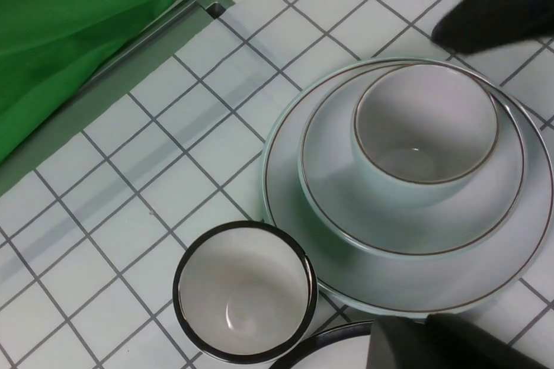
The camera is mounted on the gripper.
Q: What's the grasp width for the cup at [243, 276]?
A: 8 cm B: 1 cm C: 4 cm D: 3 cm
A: A: 8 cm
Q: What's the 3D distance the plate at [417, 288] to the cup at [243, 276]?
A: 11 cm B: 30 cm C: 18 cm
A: A: 11 cm
